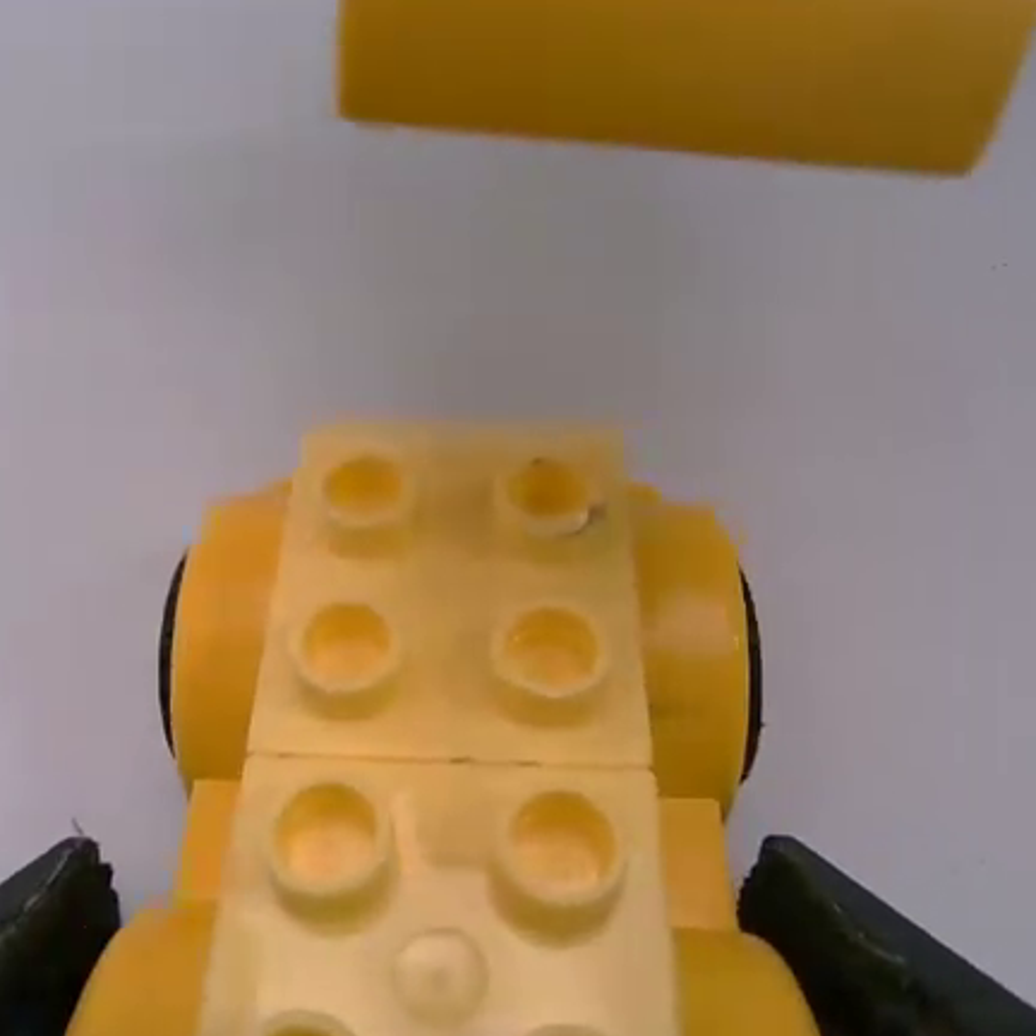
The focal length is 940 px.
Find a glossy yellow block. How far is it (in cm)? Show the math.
Position in the image: (833, 65)
Endpoints: (341, 70), (1015, 70)
Size in the image = 1015 - 341 = 674 px
Actual size ~ 3.1 cm
Depth = focal length * actual size / size in the image = 940 * 3.1 / 674 = 4.3 cm
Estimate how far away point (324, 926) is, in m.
0.06
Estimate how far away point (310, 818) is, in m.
0.07
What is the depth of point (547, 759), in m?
0.07
